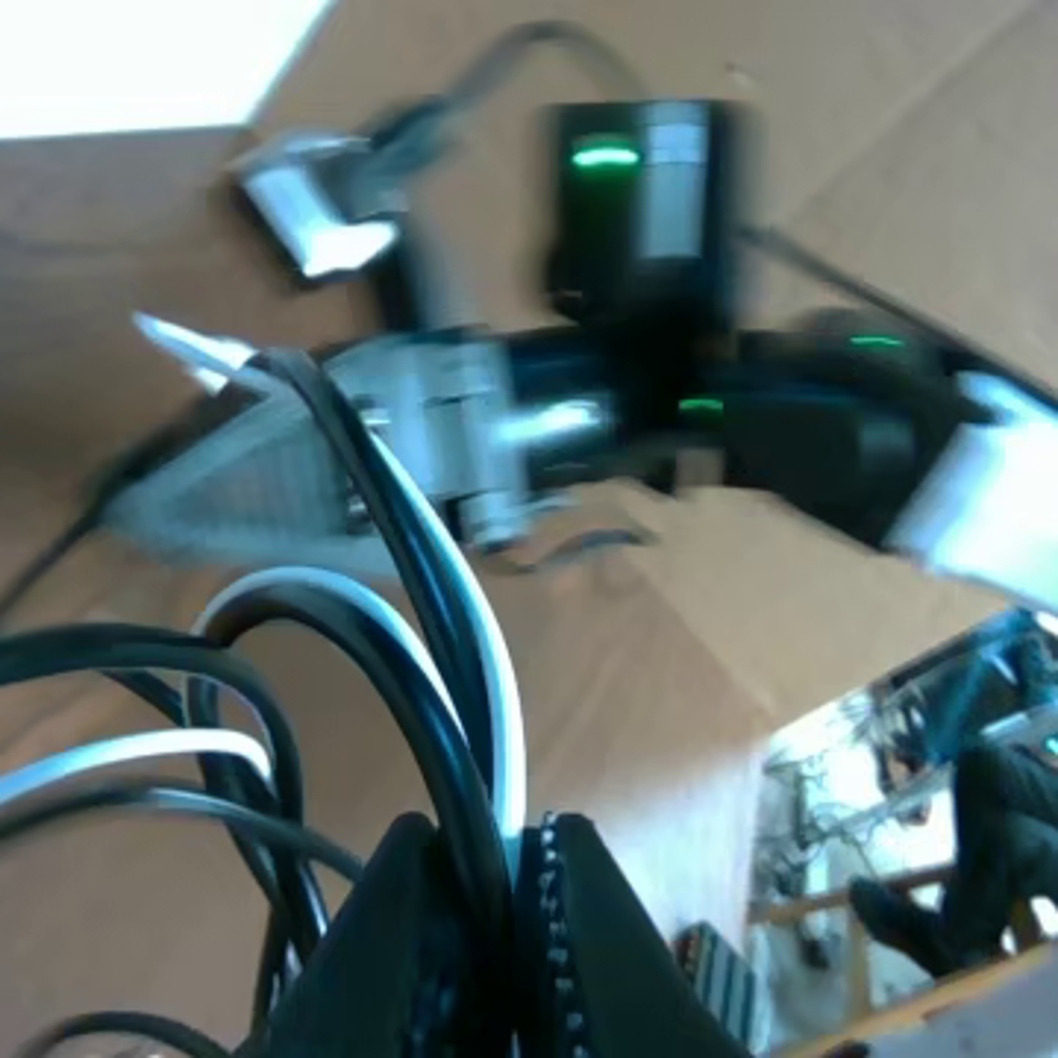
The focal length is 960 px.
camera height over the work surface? 40.6 centimeters
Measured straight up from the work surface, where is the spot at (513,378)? 29.1 centimeters
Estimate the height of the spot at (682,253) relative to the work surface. 34.8 centimeters
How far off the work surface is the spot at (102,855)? 0.0 centimeters
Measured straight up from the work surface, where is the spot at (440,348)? 29.6 centimeters
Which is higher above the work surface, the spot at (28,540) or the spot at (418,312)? The spot at (418,312)
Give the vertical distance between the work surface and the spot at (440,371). 29.4 centimeters
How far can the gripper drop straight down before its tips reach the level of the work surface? 34.1 centimeters
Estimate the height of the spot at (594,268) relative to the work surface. 32.6 centimeters
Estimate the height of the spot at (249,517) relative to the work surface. 24.5 centimeters
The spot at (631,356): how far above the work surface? 31.4 centimeters
